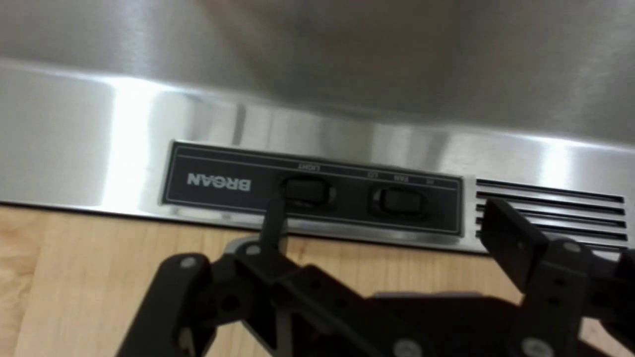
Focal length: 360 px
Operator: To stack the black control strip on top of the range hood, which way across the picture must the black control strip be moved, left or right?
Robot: Right
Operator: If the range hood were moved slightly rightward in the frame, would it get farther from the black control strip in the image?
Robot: Yes
